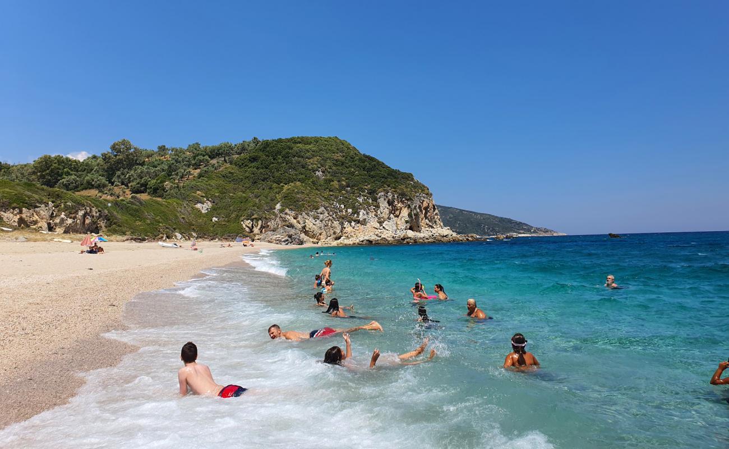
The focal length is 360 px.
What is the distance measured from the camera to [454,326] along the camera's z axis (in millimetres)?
9516

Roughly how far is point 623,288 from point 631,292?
929mm

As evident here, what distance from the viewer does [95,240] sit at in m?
24.6

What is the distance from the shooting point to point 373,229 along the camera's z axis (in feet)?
249

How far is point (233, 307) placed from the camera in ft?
37.2

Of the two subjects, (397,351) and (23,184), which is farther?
(23,184)

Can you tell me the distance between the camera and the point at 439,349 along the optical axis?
24.3 feet

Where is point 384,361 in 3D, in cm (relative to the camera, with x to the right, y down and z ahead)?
(38, 252, 671)

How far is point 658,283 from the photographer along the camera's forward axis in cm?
1655

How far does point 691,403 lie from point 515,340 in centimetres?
230

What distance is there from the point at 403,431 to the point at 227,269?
70.5 feet

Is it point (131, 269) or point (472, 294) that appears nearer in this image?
point (472, 294)

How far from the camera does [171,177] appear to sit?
245ft

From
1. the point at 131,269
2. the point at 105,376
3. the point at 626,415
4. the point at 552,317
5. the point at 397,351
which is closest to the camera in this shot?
the point at 626,415

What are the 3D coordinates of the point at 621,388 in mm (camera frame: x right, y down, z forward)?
(3855, 2464, 5453)

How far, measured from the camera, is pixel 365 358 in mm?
6895

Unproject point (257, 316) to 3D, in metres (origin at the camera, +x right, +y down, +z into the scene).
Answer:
(-3.02, 2.60, 10.22)

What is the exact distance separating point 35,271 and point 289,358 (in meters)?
13.6

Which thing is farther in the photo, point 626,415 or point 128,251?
point 128,251

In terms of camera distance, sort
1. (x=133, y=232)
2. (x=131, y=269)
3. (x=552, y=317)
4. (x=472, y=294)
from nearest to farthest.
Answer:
(x=552, y=317), (x=472, y=294), (x=131, y=269), (x=133, y=232)

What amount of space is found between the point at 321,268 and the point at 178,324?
717 inches

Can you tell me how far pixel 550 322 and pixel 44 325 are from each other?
1197 cm

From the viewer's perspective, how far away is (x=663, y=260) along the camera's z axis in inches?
1099
